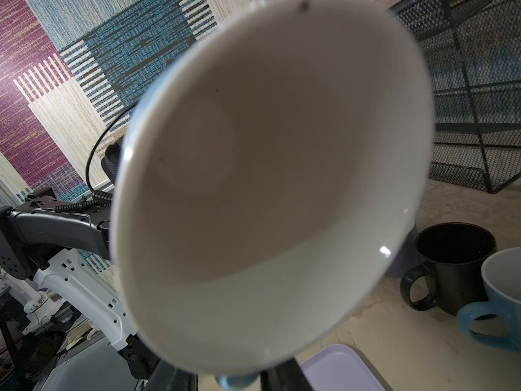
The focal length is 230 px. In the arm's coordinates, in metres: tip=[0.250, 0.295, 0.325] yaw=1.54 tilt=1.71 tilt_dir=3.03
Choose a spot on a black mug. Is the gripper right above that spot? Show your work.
Black mug: at (454, 266)
Where the gripper would land: below the picture
Offset right in the picture ≈ 0.215 m
Offset up in the picture ≈ 0.169 m
Picture right, in the arm's axes = (cos(yaw), sin(yaw)) = (cos(1.54), sin(1.54)) = (0.031, 1.000)
Picture up, in the arm's axes = (-sin(yaw), cos(yaw)) = (-1.000, 0.031)
Move = offset right · picture right + offset up · picture up = 0.215 · (0.031, 1.000) + 0.169 · (-1.000, 0.031) = (-0.162, 0.220) m
Target = tip + move = (0.250, 0.295) + (-0.162, 0.220) = (0.088, 0.515) m
Length of the move = √((-0.162)² + 0.220²) = 0.273 m
Lined up (within 0.02 m)? 0.273 ≥ 0.02, so no
